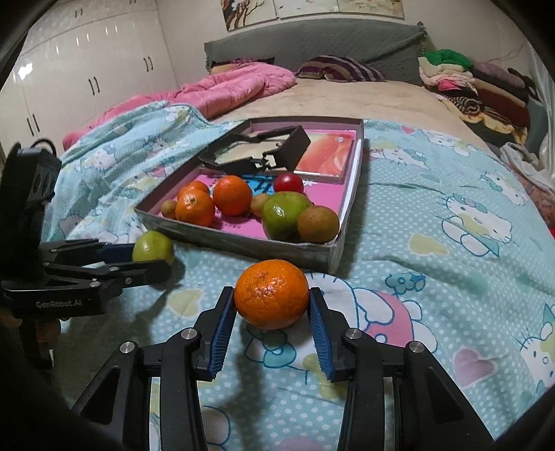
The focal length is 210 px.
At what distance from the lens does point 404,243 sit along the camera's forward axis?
147 millimetres

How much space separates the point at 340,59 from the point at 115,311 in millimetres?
1661

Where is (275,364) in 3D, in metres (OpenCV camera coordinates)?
(-0.001, 0.081, 0.106)

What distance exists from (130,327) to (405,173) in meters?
0.33

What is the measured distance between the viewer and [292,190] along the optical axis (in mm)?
206

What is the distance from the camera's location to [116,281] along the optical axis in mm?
111

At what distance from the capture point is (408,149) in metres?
0.28

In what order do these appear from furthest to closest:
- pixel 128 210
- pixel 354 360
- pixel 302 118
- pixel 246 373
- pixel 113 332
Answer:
pixel 302 118 → pixel 128 210 → pixel 113 332 → pixel 246 373 → pixel 354 360

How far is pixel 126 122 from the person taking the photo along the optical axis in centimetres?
43.0

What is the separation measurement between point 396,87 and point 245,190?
4.251 ft

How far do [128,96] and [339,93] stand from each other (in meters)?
2.36

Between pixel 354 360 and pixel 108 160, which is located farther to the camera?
pixel 108 160

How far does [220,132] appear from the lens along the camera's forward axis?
45.6 cm

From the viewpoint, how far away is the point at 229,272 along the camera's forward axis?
6.35 inches

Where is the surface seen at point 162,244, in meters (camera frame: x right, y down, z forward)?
(-0.099, 0.015, 0.165)

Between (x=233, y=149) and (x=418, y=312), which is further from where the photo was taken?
(x=233, y=149)

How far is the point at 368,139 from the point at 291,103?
15.84 inches

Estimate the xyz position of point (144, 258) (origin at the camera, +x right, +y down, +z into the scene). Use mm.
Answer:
(-110, 26, 151)

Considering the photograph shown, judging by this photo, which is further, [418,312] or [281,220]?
[281,220]

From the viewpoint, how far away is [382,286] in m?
0.12

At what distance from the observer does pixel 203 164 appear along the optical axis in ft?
1.00

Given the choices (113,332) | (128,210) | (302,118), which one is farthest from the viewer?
(302,118)

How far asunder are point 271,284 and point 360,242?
97 mm
